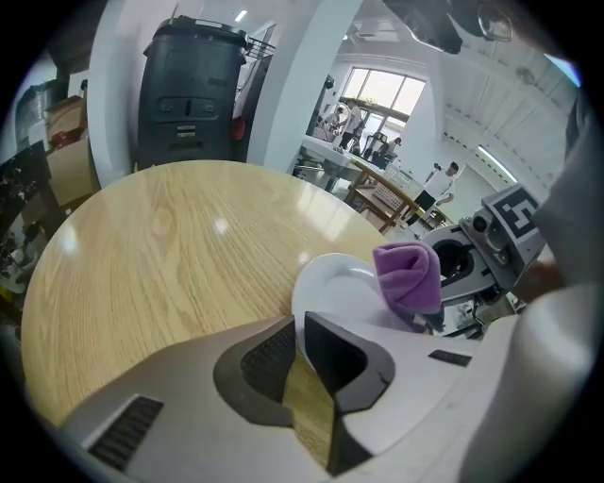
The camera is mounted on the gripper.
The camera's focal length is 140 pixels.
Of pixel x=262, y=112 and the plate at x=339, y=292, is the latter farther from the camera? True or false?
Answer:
false
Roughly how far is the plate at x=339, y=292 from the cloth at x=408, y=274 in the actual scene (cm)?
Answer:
7.1 centimetres
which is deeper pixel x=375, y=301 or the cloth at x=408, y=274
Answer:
pixel x=375, y=301
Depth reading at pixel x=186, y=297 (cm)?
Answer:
8.9 centimetres
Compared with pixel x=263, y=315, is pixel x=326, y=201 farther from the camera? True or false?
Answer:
true
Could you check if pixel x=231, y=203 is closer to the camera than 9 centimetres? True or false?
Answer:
false
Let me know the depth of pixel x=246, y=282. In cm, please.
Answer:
12.0 centimetres
